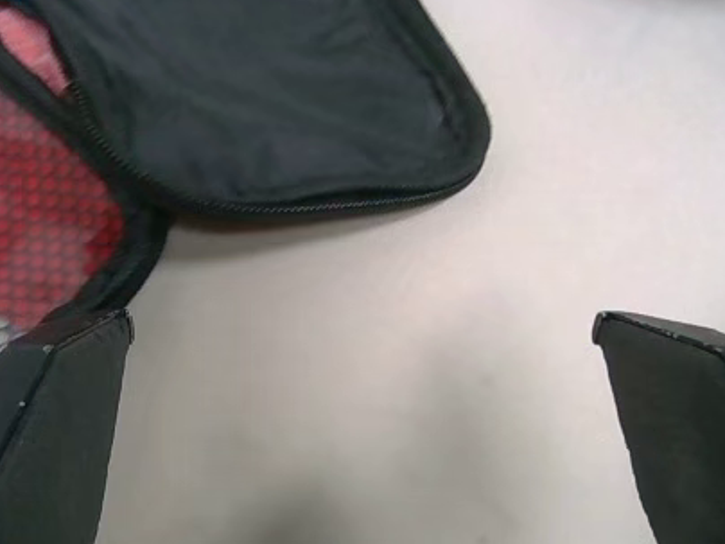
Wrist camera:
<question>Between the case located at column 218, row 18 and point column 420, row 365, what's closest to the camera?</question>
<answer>point column 420, row 365</answer>
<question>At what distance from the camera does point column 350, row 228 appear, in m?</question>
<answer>0.185</answer>
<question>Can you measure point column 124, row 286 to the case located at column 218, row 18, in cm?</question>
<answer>10.4</answer>
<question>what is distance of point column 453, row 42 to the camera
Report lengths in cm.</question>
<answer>24.3</answer>
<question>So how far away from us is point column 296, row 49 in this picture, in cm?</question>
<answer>22.0</answer>
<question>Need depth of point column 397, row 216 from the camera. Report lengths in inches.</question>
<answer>7.5</answer>
